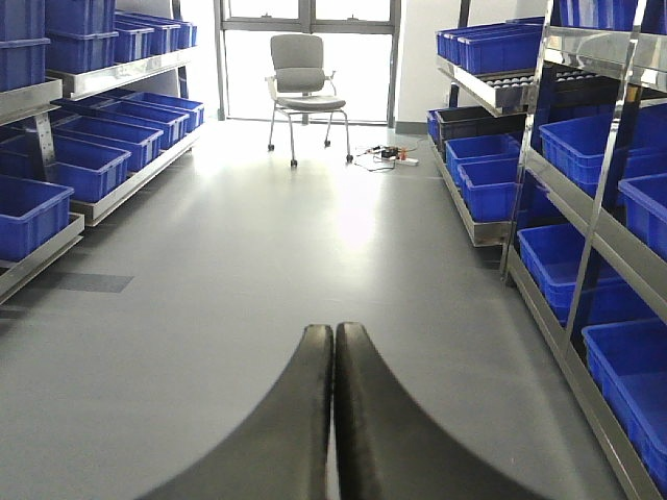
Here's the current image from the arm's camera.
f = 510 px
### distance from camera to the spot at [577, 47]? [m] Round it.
~1.5 meters.

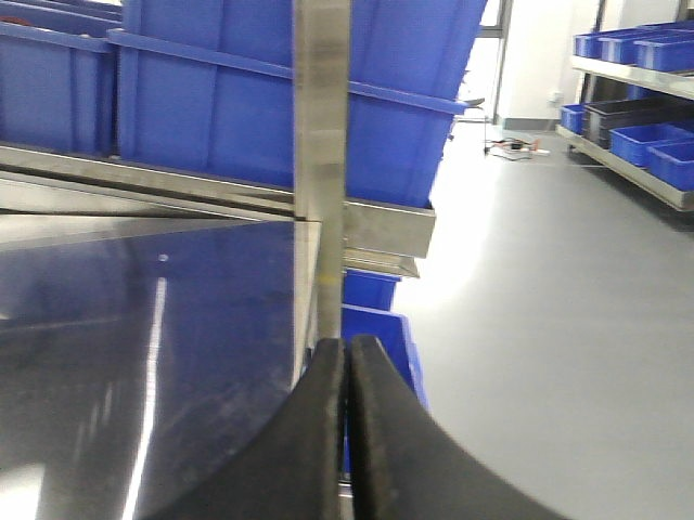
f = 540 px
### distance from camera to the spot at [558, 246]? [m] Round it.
~2.8 meters.

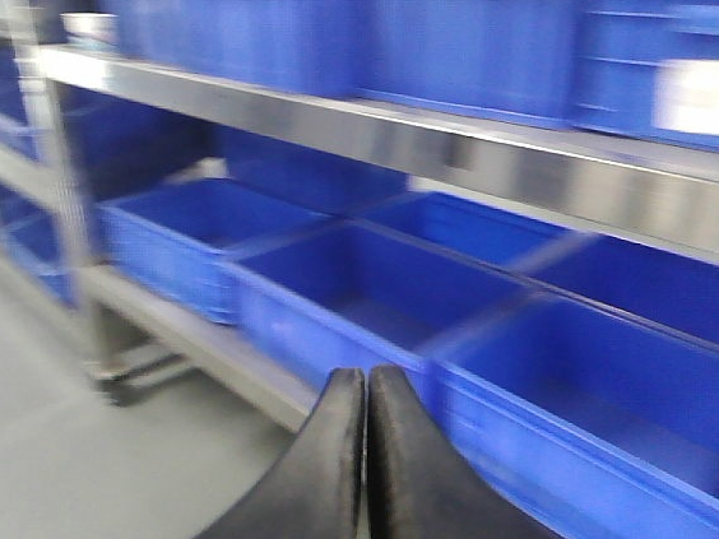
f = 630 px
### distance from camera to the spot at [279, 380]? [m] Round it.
~1.2 meters.

